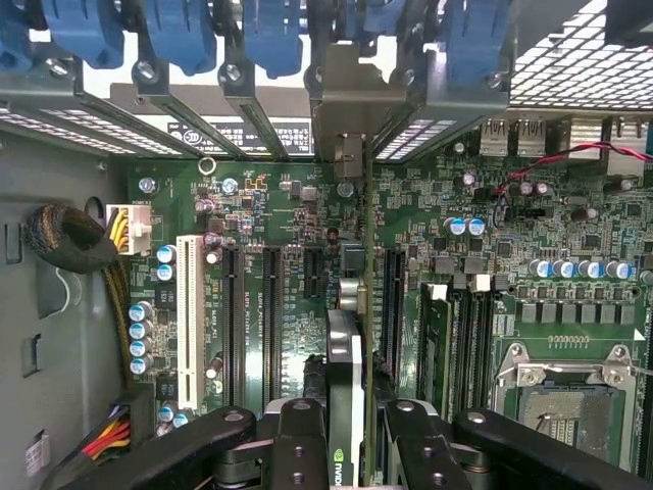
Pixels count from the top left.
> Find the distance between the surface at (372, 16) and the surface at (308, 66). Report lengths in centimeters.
1.8 cm
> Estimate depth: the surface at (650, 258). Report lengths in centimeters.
20.8 cm
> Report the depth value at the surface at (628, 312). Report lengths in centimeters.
20.4 cm
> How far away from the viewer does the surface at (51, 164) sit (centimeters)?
15.6 cm
